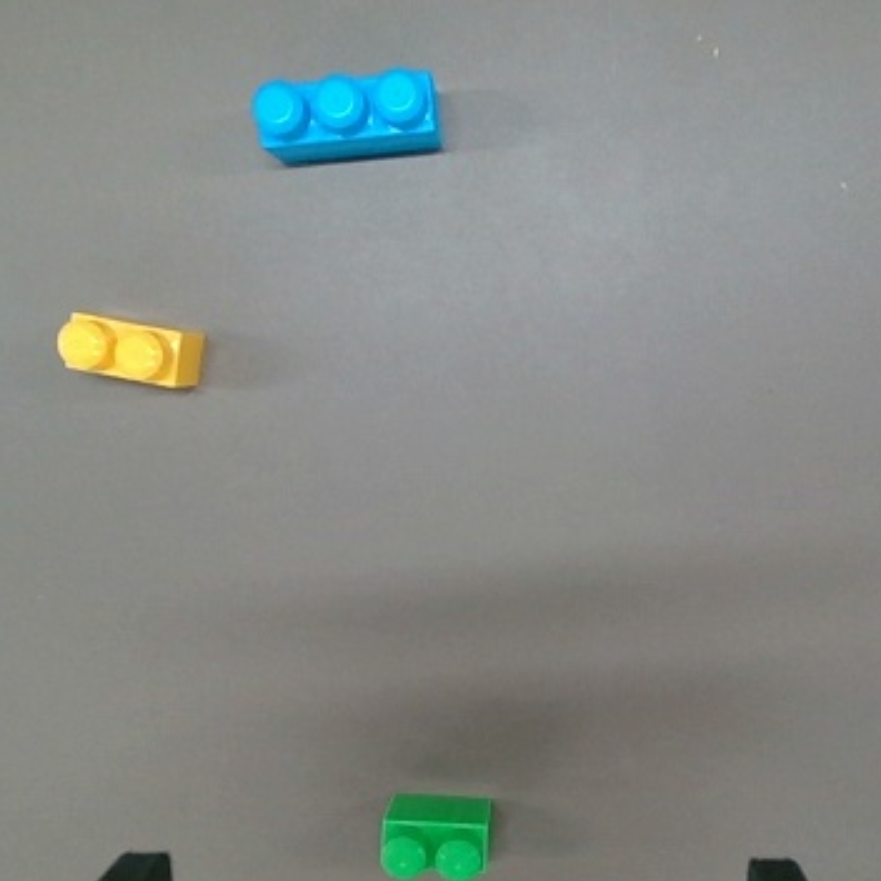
The breadth of the green two-stud brick located at (436,839) is about 4.5cm.
Measured end to end, the green two-stud brick located at (436,839) is approximately 6.3cm.
The blue three-stud brick located at (349,111) and the yellow block located at (136,351) are 17.3cm apart.
